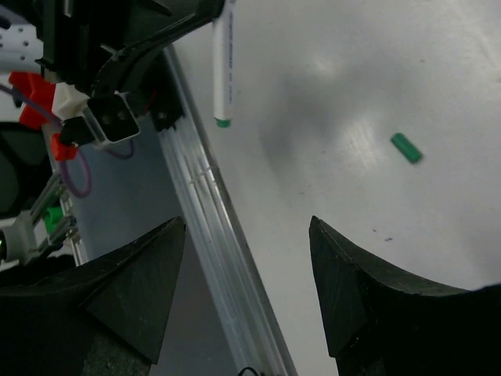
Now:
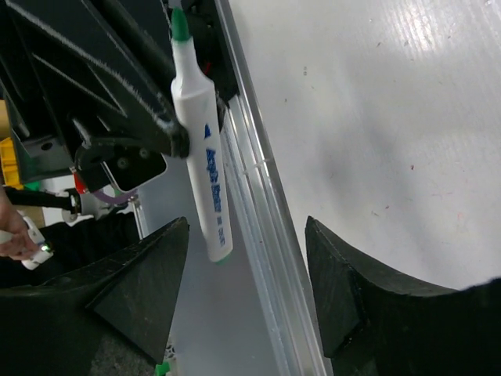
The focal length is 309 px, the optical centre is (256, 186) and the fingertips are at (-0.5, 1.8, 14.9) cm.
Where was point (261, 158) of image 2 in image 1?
[206, 166]
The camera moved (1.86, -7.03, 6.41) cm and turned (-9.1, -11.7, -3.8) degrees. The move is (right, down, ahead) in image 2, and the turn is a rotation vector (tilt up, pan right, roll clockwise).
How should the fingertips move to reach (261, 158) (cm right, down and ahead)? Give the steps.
Match in image 1: (206, 166)
Lens distortion: small
Corrected for the turn = (206, 166) rotated by (9.1, 11.7, 3.8) degrees = (272, 115)
Parallax in y = 115 - 158 = -43 px
Pixels from centre = 115 - 186 = -71 px
Depth = (focal length · move down - pixels from centre · move ahead) / parallax = (309 · (-7.03) - (-71) · 6.41) / (-43) = (-2172.27 - (-455.11)) / (-43) = -1717.16 / (-43) = 39.9 cm
Right of the camera = (x - centre x) · depth / focal length = (261 - 256) · 39.9 / 309 = 0.6 cm
Down from the camera = (y - centre y) · depth / focal length = (158 - 186) · 39.9 / 309 = -3.6 cm
From the fingertips = (right, down, depth) - fingertips = (0.6, -3.6, 39.9) - (-0.5, 1.8, 14.9) = (1.1, -5.4, 25.0) cm
Between the fingers? no
